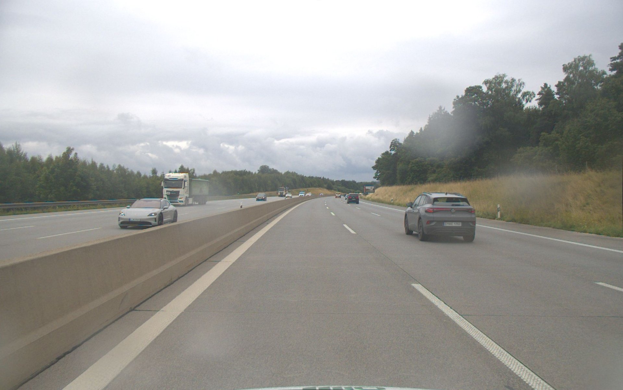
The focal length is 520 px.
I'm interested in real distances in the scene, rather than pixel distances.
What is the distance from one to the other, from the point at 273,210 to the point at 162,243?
2582cm

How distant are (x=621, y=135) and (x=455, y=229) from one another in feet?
139

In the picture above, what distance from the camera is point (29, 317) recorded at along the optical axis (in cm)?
440

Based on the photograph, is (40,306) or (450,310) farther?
(450,310)

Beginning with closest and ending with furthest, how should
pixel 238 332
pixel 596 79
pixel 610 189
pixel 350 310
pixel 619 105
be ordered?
pixel 238 332 → pixel 350 310 → pixel 610 189 → pixel 619 105 → pixel 596 79

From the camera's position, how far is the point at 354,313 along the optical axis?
672 centimetres

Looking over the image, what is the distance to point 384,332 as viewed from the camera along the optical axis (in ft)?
19.0

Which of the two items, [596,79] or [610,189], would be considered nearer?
[610,189]

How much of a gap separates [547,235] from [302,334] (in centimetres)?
1744

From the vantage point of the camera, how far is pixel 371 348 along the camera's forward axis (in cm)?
522

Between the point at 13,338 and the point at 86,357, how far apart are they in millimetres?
870

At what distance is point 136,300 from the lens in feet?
22.7

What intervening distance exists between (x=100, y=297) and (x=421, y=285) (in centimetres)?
525

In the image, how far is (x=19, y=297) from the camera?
4.32 metres

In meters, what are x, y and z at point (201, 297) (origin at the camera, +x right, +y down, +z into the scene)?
(-1.67, 1.46, 7.60)

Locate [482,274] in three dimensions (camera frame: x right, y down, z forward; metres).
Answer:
(3.22, 1.53, 10.15)

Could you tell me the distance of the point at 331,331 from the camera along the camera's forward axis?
587 cm

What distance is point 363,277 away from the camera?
9.73 meters

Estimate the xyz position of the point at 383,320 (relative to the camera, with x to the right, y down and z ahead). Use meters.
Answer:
(0.81, 1.50, 6.41)

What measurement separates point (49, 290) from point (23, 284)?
403 mm

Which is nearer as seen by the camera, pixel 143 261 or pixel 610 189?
pixel 143 261

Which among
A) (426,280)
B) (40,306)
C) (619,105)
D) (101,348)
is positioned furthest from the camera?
(619,105)

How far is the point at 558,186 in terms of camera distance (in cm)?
4085
